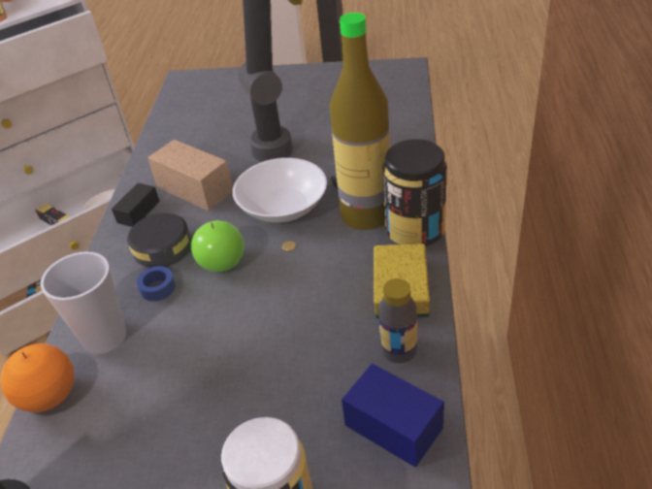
Operator: The jar at (415,192) is how far from the sponge at (404,268)? Measure in centimetres.
Robot: 9.8
Operator: From this vantage point, how far off is the sponge at (404,268)? Measure in centimetres.
Robot: 88.0
Operator: Compare the depth of the spot at (271,52) and the jar at (415,192). Which is farther?
Robot: spot at (271,52)
Operator: How far from the camera would you say the box at (191,174) is? Measure in centimetres.
Robot: 102.6
Operator: In this photo, does the bottle at (398,322) lie less than 200 centimeters from the point the shot was taken from?
Robot: Yes
